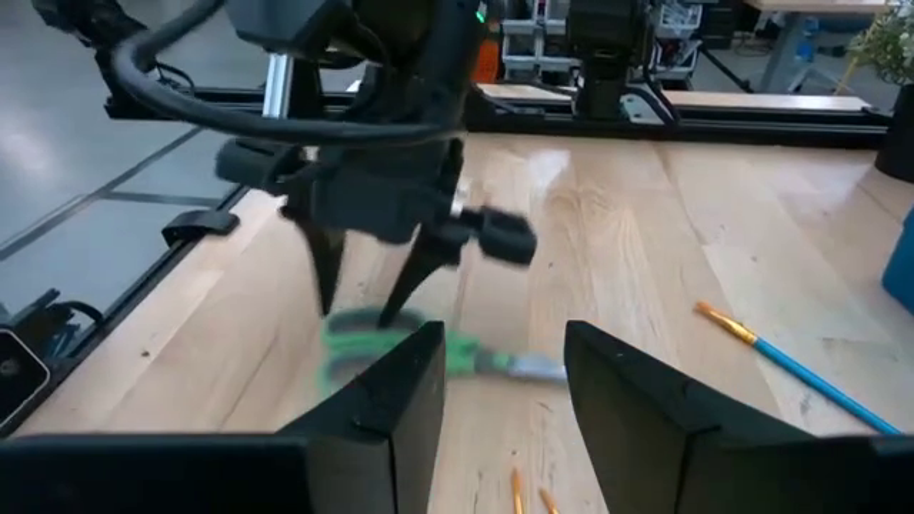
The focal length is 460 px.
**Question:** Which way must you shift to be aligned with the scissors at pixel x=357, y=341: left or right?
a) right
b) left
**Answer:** b

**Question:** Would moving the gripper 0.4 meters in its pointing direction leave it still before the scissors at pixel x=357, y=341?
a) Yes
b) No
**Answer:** b

